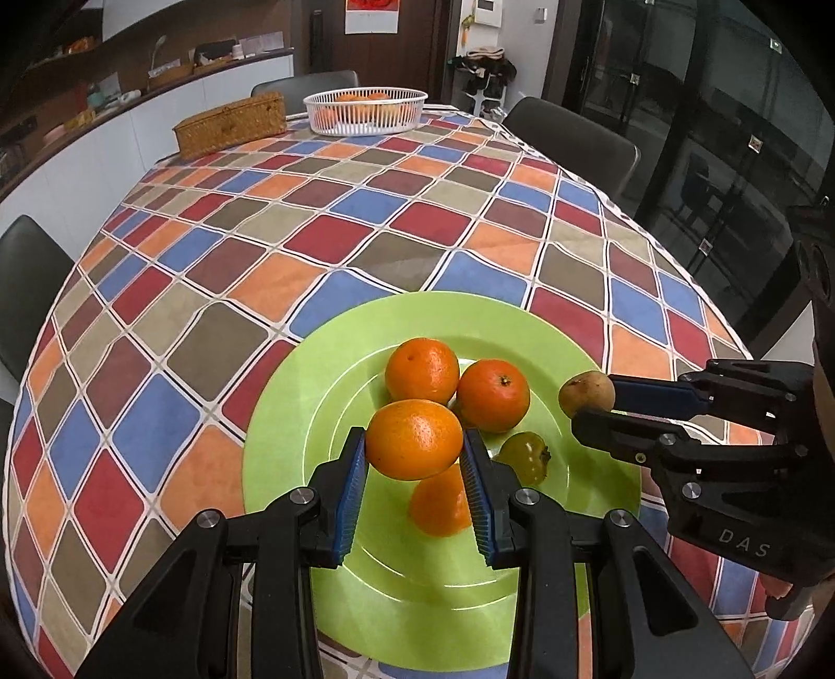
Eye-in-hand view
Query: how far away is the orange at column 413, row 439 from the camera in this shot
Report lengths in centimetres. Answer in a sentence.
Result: The orange at column 413, row 439 is at a depth of 10.3 cm.
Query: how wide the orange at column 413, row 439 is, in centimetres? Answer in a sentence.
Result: Side to side, the width of the orange at column 413, row 439 is about 3.4 cm.
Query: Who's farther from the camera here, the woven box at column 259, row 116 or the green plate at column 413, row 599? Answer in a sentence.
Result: Comparing how far the woven box at column 259, row 116 and the green plate at column 413, row 599 are from the camera, the farther is the woven box.
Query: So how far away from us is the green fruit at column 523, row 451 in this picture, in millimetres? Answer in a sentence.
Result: The green fruit at column 523, row 451 appears at a camera distance of 145 mm.
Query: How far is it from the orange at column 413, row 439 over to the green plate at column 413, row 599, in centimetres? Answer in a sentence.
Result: The distance of the orange at column 413, row 439 from the green plate at column 413, row 599 is about 8.6 cm.
